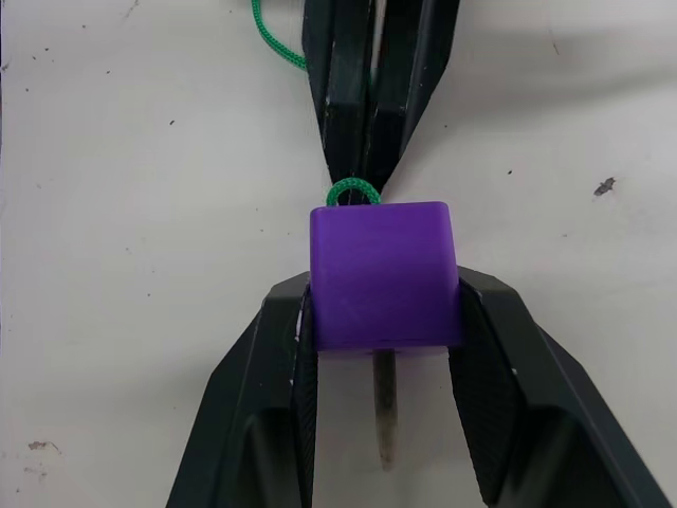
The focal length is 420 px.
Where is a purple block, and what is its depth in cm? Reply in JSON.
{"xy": [382, 276], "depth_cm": 7.9}
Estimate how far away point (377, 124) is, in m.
0.09
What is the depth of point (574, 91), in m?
0.12
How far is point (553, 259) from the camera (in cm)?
10.8
